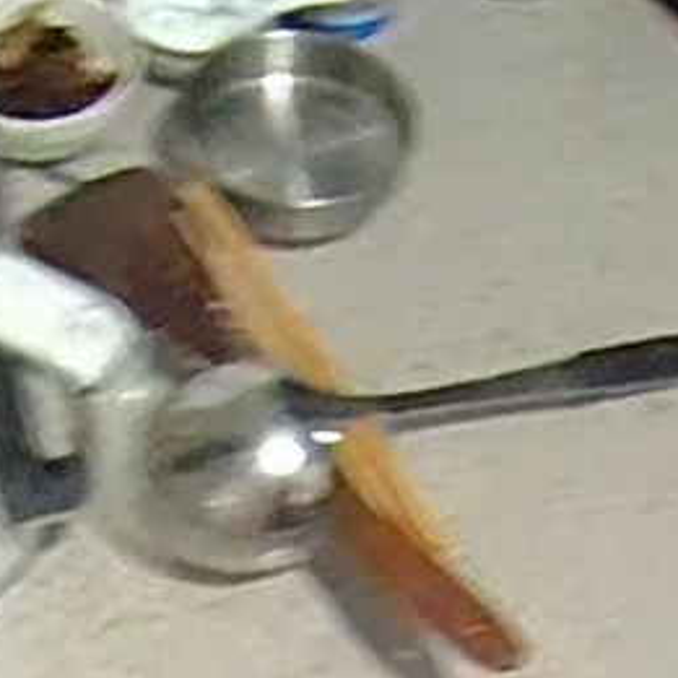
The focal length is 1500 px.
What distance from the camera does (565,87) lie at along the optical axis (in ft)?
3.18

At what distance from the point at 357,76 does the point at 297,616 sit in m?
0.33

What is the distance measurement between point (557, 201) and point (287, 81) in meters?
0.18

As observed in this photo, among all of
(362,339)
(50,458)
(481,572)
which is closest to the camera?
(50,458)

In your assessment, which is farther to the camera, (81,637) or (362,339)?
(362,339)

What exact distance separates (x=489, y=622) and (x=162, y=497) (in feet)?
0.52

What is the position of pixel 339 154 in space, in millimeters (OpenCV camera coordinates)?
(0, -108, 877)

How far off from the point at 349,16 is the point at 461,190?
14.4 centimetres

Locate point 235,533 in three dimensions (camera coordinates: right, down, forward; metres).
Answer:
(-0.047, 0.088, 0.678)

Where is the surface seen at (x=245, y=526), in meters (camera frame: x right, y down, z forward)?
(-0.042, 0.084, 0.678)

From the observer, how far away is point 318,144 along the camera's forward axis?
87.4cm

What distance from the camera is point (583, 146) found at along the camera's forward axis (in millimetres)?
931

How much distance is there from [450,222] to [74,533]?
0.963ft

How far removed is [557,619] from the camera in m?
0.72

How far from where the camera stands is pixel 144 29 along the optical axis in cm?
88.9

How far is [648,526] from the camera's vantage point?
75.6cm

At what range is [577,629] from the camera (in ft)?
2.36

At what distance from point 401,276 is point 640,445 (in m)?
0.18

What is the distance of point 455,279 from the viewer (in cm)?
85.8

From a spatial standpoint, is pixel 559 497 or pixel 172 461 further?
pixel 559 497

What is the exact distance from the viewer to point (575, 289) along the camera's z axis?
85.5 centimetres

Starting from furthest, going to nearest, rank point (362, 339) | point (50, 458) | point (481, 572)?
point (362, 339) > point (481, 572) > point (50, 458)
